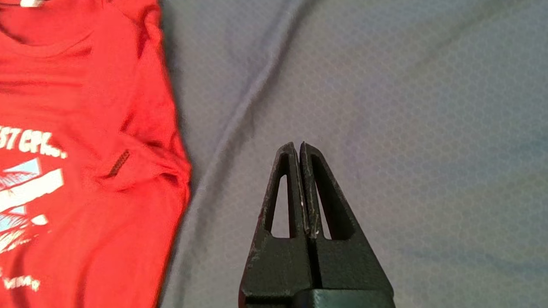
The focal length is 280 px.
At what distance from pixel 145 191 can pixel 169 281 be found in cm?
9.3

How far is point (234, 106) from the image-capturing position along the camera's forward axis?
27.3 centimetres

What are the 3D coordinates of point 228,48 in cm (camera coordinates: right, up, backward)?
(-4.6, 10.7, -28.1)

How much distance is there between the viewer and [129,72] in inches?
11.19

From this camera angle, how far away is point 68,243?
1.000 ft

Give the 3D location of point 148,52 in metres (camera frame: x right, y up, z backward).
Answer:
(-0.125, 0.102, -0.278)

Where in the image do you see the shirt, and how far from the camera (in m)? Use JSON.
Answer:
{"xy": [84, 149], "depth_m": 0.302}

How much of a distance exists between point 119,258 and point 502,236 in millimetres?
352

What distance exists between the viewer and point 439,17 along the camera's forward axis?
0.236 metres

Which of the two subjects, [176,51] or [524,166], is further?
[176,51]

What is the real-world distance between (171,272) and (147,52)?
0.220 metres

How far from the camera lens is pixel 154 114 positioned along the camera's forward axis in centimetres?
27.9

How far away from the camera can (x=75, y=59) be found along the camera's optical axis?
0.317 meters

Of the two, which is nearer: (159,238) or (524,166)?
(524,166)

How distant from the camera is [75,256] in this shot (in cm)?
30.1

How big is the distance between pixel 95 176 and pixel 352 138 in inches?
10.55

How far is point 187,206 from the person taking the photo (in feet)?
0.899

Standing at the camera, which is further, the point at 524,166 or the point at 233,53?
the point at 233,53
